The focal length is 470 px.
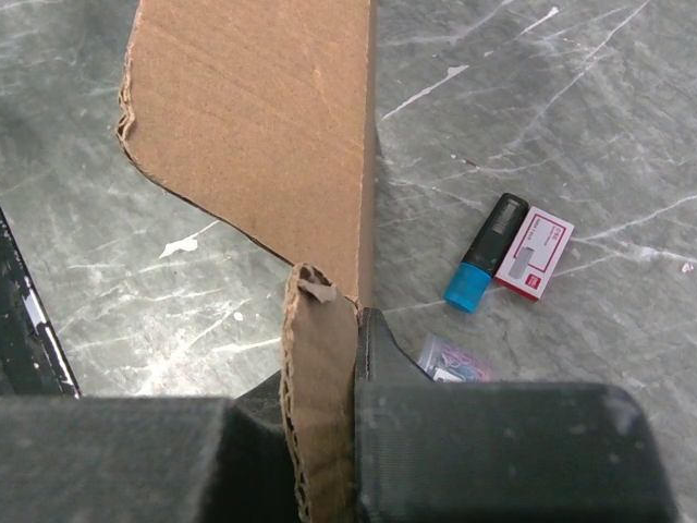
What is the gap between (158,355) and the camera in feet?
1.266

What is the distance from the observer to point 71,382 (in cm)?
38.8

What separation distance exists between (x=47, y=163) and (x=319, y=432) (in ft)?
1.640

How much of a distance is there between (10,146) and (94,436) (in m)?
0.547

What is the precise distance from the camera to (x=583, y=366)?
0.343 meters

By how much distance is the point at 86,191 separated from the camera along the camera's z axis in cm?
44.4

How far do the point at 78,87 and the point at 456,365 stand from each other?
1.480 feet

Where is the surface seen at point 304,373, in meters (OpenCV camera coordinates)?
(-0.007, 0.017, 0.074)

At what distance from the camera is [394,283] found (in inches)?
14.99

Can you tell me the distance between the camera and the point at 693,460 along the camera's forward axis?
0.315 metres

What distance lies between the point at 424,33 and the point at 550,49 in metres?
0.122

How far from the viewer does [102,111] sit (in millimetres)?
470

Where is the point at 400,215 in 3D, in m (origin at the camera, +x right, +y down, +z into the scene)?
(0.044, -0.039, 0.399)

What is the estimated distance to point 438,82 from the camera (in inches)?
17.20

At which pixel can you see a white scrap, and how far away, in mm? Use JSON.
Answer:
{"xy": [179, 245], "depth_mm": 415}

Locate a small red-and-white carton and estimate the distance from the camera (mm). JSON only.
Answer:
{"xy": [535, 253], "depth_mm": 359}

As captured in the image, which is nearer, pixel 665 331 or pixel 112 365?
pixel 665 331

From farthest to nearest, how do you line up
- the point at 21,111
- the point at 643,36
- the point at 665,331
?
the point at 21,111 → the point at 643,36 → the point at 665,331

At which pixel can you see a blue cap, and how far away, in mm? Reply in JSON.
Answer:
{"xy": [468, 287], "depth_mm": 358}

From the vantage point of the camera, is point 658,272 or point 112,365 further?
point 112,365

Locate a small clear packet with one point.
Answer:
(448,357)
